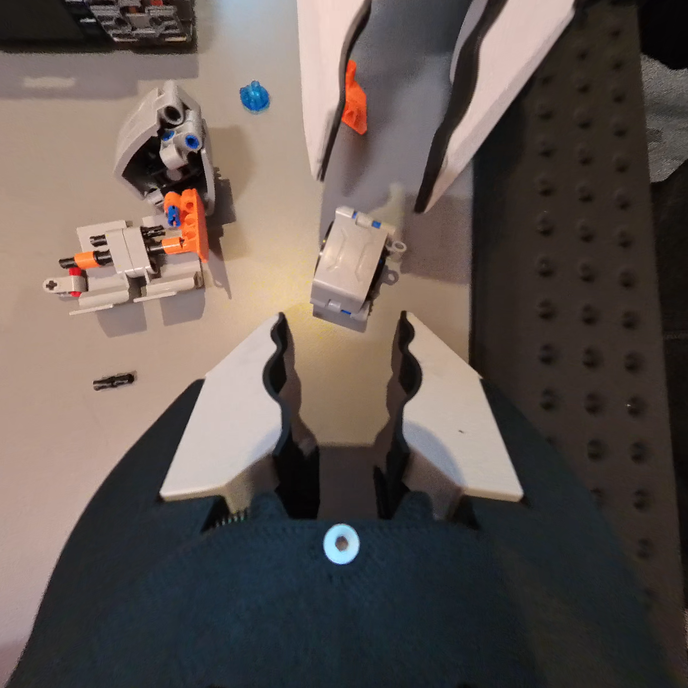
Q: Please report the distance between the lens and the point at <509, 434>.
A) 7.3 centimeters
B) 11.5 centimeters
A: A
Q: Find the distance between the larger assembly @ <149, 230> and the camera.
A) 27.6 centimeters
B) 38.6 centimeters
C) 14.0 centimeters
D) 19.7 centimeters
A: C
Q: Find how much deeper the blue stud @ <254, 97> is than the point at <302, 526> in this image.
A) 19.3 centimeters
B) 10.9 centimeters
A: B
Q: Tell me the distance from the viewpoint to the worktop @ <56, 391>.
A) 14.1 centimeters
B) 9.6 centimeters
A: A
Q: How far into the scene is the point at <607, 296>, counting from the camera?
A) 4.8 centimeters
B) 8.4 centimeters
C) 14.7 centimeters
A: C
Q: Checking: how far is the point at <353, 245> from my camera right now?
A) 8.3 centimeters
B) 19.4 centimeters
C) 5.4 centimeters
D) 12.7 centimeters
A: D
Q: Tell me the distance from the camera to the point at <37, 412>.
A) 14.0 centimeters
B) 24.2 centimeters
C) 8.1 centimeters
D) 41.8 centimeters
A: A
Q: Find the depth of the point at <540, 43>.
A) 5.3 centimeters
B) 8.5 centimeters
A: B
